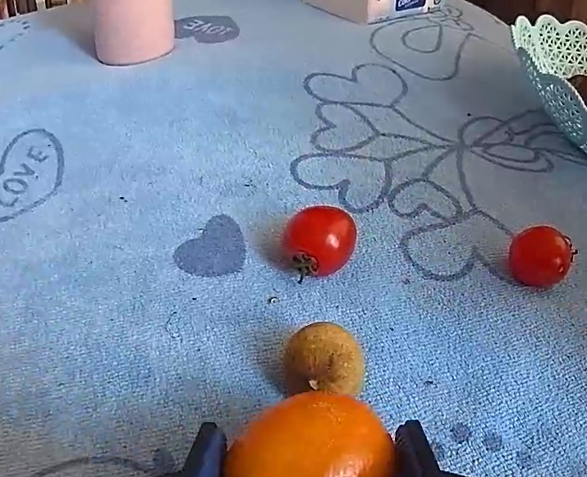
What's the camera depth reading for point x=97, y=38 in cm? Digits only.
35.1
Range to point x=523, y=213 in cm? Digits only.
24.3
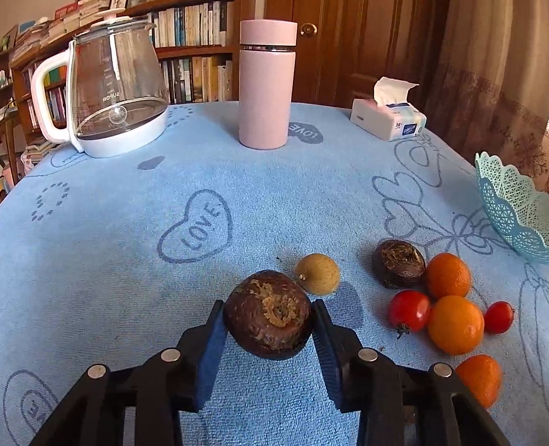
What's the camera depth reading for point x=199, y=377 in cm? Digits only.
6.8
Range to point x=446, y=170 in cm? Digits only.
33.1
